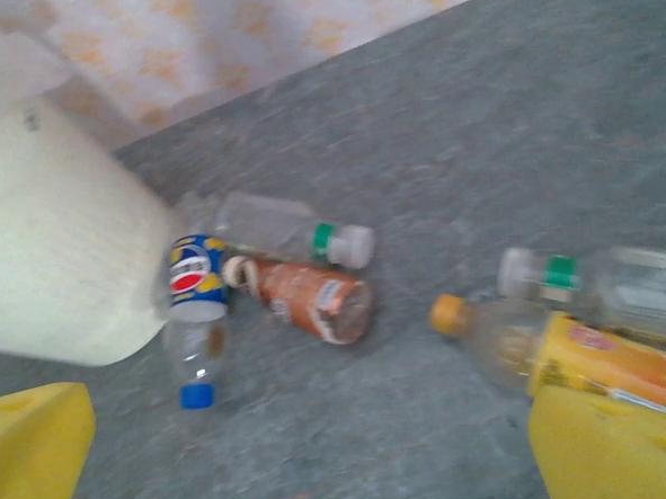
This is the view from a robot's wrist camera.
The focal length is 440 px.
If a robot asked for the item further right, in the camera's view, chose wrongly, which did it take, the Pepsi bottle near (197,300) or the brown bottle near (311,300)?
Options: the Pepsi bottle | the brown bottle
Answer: the Pepsi bottle
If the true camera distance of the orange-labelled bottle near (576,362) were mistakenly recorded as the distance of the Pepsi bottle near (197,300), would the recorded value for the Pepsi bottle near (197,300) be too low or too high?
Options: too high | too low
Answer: too low
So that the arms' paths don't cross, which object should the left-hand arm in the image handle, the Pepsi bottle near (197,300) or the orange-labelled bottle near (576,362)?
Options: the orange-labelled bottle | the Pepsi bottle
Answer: the Pepsi bottle
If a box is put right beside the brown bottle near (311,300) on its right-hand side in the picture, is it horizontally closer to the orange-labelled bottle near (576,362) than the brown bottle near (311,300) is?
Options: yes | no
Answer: yes
